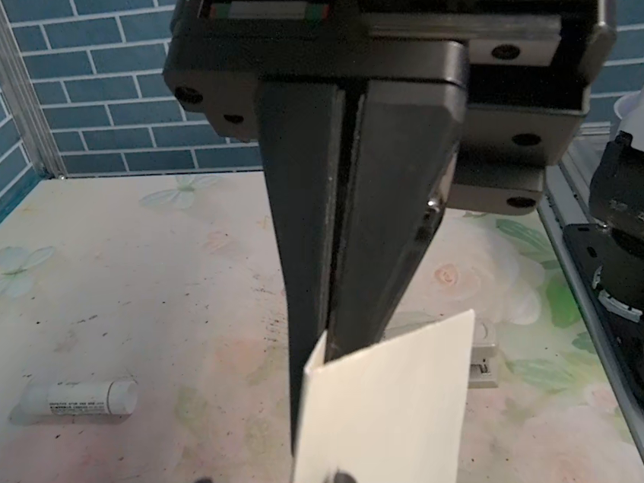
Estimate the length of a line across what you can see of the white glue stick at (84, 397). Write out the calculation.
True span ≈ 10.4 cm
Edges: (22, 397), (136, 397)
Span in pixels = 136 - 22 = 114 px
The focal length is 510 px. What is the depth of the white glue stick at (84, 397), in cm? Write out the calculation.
Depth = focal length × true span / span in pixels = 510 × 10.4 / 114 = 46.5 cm
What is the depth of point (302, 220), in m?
0.114
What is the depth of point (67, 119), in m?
0.833
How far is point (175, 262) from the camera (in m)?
0.603
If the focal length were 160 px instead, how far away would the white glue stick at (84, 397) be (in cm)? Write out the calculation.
Depth = focal length × true span / span in pixels = 160 × 10.4 / 114 = 14.6 cm
